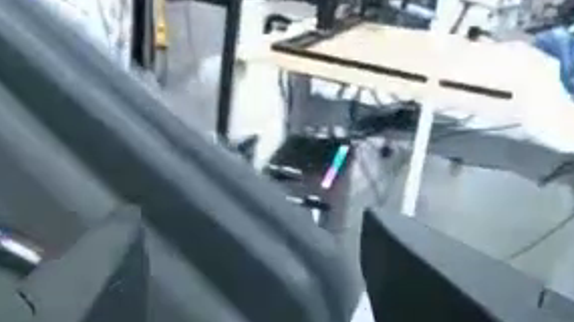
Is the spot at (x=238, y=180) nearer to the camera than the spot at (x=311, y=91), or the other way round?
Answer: the spot at (x=238, y=180)
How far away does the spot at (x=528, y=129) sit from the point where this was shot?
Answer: ~6.1 feet
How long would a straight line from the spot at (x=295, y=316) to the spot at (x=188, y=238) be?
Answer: ~0.1 feet
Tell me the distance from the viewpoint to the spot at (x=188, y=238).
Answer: ~0.5 feet
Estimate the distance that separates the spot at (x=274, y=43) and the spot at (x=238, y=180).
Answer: ~6.9 feet
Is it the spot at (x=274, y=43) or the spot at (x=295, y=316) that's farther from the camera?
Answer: the spot at (x=274, y=43)
